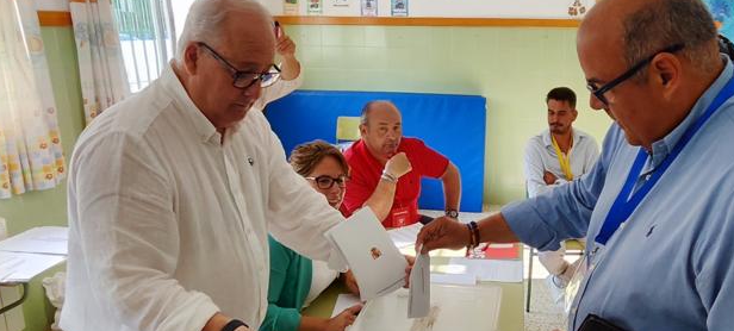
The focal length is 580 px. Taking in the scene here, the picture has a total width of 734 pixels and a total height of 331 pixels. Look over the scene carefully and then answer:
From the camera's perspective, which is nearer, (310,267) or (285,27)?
(310,267)

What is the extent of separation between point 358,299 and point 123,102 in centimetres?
109

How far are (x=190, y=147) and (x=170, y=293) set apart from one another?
0.36 metres

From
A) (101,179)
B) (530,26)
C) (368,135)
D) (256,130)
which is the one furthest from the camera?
(530,26)

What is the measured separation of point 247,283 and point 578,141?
10.1 feet

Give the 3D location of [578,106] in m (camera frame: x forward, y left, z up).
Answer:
(5.44, -2.06, 0.58)

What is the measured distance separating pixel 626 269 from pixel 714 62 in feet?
1.35

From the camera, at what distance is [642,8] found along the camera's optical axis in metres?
0.95

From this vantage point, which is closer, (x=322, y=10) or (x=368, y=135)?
(x=368, y=135)

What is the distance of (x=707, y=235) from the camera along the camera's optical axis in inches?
34.3

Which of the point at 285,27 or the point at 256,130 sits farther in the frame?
the point at 285,27

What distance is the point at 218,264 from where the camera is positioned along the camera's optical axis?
152 centimetres

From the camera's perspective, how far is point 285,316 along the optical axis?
189 centimetres

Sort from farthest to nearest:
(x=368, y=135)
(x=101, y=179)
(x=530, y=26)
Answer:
(x=530, y=26) → (x=368, y=135) → (x=101, y=179)

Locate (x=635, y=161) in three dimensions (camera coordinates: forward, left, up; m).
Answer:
(1.23, -0.60, 0.01)

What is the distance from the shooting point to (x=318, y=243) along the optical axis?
6.14 feet

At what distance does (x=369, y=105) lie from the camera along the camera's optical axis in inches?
138

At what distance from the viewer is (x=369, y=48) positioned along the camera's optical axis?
229 inches

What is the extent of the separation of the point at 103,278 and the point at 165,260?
0.12m

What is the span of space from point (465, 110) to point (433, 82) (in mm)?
496

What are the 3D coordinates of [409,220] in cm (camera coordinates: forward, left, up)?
(341, -26, -33)

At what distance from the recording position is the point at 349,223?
1.55 m

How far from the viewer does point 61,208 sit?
3.87 meters
